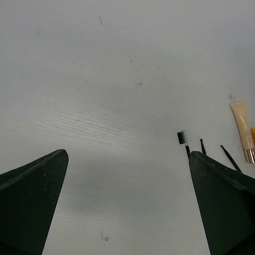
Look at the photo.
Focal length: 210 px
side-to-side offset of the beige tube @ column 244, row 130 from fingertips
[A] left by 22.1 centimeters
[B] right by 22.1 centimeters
B
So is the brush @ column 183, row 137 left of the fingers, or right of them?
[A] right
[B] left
A
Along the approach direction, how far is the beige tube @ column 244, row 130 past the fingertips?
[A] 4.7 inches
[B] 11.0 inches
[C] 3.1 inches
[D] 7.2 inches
D
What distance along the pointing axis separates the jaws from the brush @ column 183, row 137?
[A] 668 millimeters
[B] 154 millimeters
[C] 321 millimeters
B
